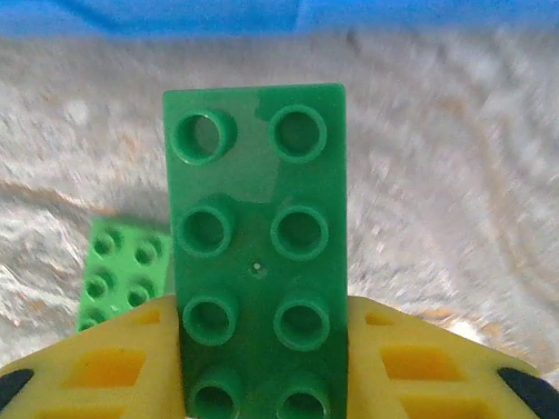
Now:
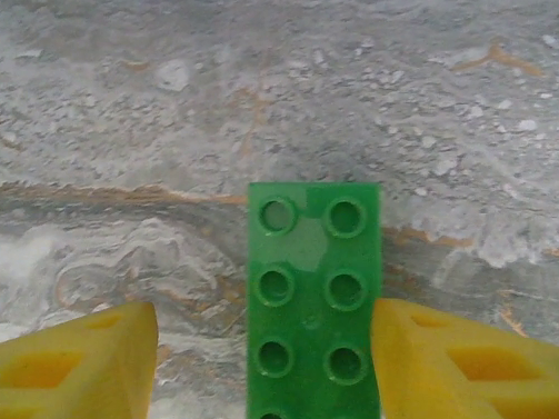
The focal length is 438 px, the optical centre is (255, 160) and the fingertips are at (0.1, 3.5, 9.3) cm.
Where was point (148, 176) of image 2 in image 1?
[47, 180]
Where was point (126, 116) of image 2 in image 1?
[37, 133]
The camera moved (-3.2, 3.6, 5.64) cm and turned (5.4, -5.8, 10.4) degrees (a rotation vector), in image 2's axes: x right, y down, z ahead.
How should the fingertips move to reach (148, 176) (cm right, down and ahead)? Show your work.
Same point in image 1: (47, 180)
Lens distortion: small
With the camera's turn undone = (47, 180) rotated by (-5.4, 5.8, -10.4) degrees = (107, 252)
Shift in y = 252 − 176 = 76 px
Pixels from centre = 252 − 160 = 92 px
Depth = (focal length × move down − pixels from centre × move ahead) / shift = (438 × 3.6 − 92 × 5.64) / 76 = (1576.8 − 518.88) / 76 = 1057.92 / 76 = 13.9 cm
Right of the camera = (x − centre x) × depth / focal length = (148 − 255) × 13.9 / 438 = -3.4 cm
Down from the camera = (y − centre y) × depth / focal length = (176 − 160) × 13.9 / 438 = 0.5 cm
Offset = (right, down, depth) − fingertips = (-3.4, 0.5, 13.9) − (0.1, 3.5, 9.3) = (-3.5, -3.0, 4.6) cm
Would closing now pinch that exact spot? no
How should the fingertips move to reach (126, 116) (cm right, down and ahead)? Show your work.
Same point in image 1: (37, 133)
Lens distortion: small
With the camera's turn undone = (37, 133) rotated by (-5.4, 5.8, -10.4) degrees = (92, 209)
Shift in y = 209 − 116 = 93 px
Pixels from centre = 209 − 160 = 49 px
Depth = (focal length × move down − pixels from centre × move ahead) / shift = (438 × 3.6 − 49 × 5.64) / 93 = (1576.8 − 276.36) / 93 = 1300.44 / 93 = 14.0 cm
Right of the camera = (x − centre x) × depth / focal length = (126 − 255) × 14.0 / 438 = -4.1 cm
Down from the camera = (y − centre y) × depth / focal length = (116 − 160) × 14.0 / 438 = -1.4 cm
Offset = (right, down, depth) − fingertips = (-4.1, -1.4, 14.0) − (0.1, 3.5, 9.3) = (-4.2, -4.9, 4.7) cm
Would closing now pinch that exact spot? no
